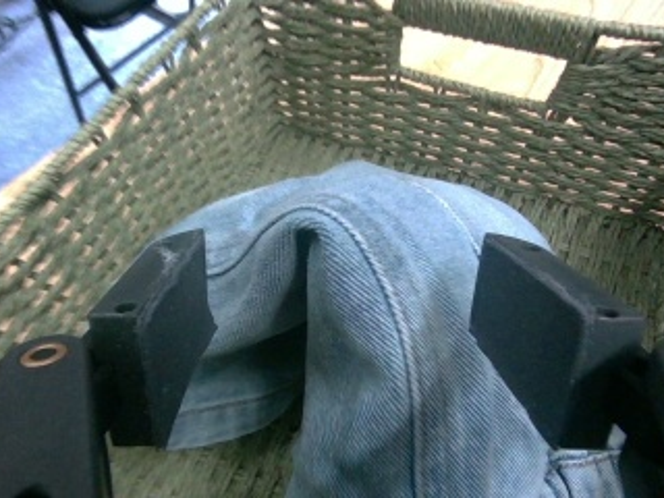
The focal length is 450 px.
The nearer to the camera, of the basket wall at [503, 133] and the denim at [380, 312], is the denim.
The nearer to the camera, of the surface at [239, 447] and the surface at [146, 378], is the surface at [146, 378].
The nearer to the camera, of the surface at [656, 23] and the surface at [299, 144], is the surface at [299, 144].
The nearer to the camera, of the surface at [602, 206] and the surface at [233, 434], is the surface at [233, 434].
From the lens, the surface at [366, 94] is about 27 cm away.
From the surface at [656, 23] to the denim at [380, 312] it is 40 cm.
